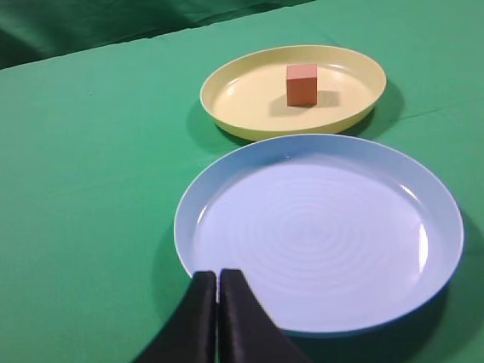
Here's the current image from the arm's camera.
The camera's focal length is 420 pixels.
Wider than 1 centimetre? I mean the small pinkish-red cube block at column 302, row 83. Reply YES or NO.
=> YES
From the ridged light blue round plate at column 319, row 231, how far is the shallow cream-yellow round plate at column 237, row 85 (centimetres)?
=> From the ridged light blue round plate at column 319, row 231 to the shallow cream-yellow round plate at column 237, row 85 it is 26.0 centimetres.
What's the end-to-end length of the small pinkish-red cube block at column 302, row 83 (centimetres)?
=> Based on the photo, the length of the small pinkish-red cube block at column 302, row 83 is estimated at 4.7 centimetres.
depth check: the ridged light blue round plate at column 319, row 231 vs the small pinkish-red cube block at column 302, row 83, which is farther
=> Between the small pinkish-red cube block at column 302, row 83 and the ridged light blue round plate at column 319, row 231, the one that lies farther from the camera is the small pinkish-red cube block.
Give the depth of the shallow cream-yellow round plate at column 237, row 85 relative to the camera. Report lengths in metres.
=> The distance from the camera to the shallow cream-yellow round plate at column 237, row 85 is 0.515 metres.
